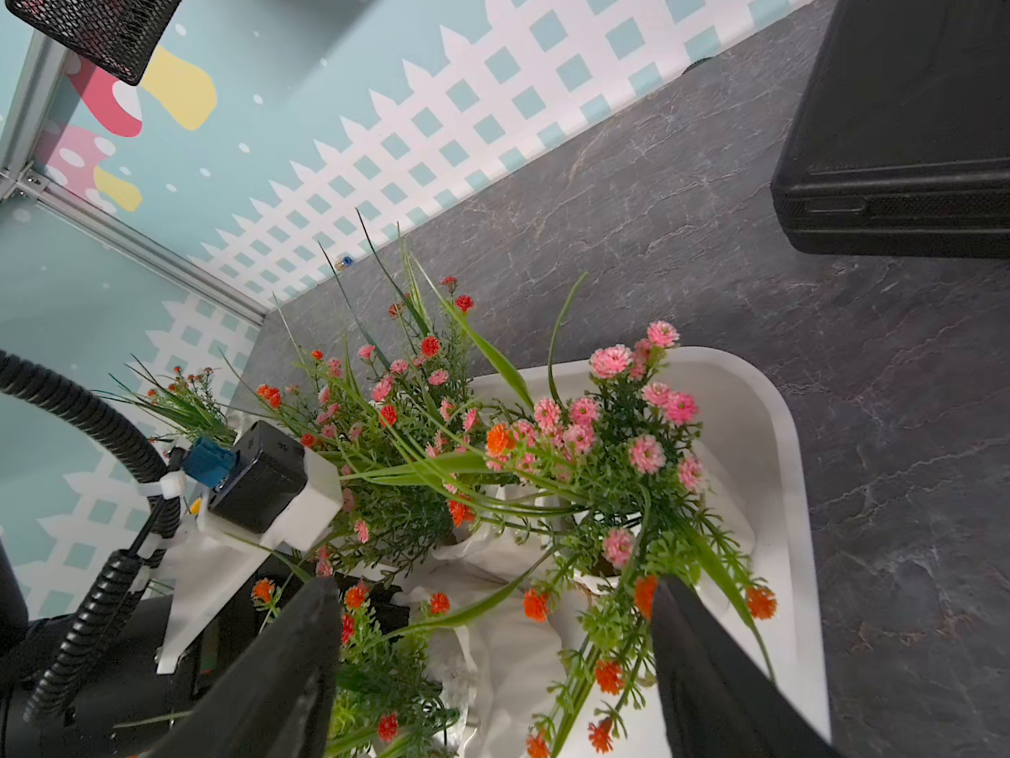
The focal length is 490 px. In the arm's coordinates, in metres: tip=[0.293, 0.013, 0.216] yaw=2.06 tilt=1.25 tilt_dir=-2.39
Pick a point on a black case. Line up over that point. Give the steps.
Black case: pixel (1000, 124)
Spot straight below the gripper: (782, 709)
Error right in the picture ≈ 0.168 m
Error up in the picture ≈ 0.181 m
Picture right, in the arm's axes = (cos(yaw), sin(yaw)) = (cos(2.06), sin(2.06)) = (-0.470, 0.883)
Picture up, in the arm's axes = (-sin(yaw), cos(yaw)) = (-0.883, -0.470)
Move = error right × picture right + error up × picture up = 0.168 × (-0.470, 0.883) + 0.181 × (-0.883, -0.470) = (-0.239, 0.063) m
Goal = tip + move = (0.293, 0.013) + (-0.239, 0.063) = (0.054, 0.076) m
Distance to move = √((-0.239)² + 0.063²) = 0.247 m
Lined up before moving (within 0.02 m)? 0.247 ≥ 0.02, so no
